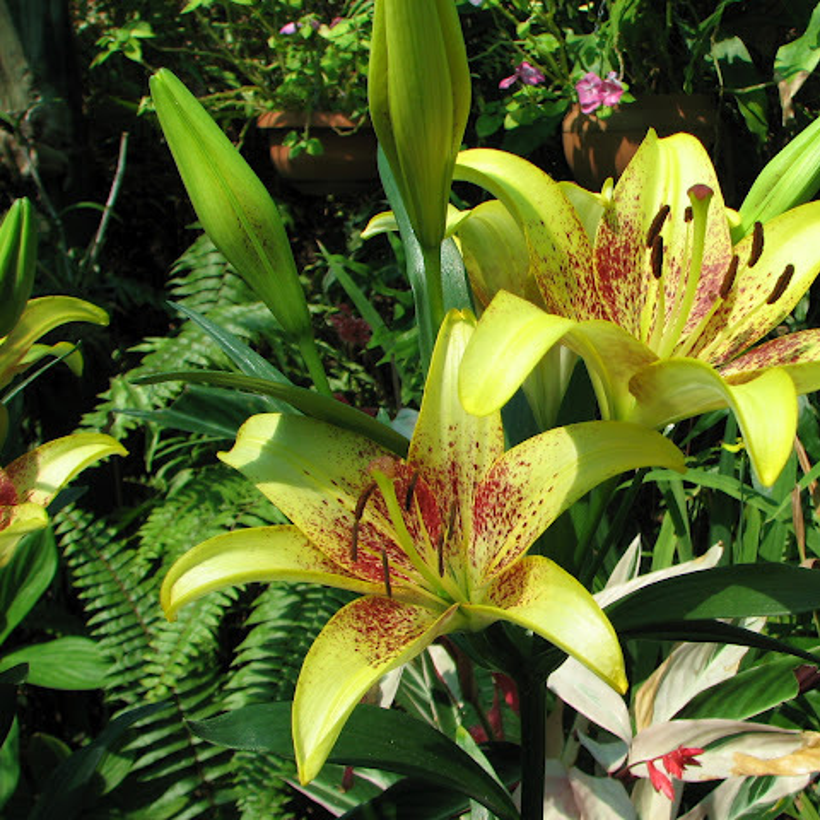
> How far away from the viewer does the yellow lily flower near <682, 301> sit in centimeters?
47.1 centimeters
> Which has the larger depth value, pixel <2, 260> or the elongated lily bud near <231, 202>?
pixel <2, 260>
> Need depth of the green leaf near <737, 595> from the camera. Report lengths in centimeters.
45.5 centimeters
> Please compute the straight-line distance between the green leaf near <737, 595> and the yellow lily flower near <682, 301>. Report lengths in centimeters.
9.6 centimeters
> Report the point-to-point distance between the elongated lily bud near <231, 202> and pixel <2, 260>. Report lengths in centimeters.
12.7 centimeters
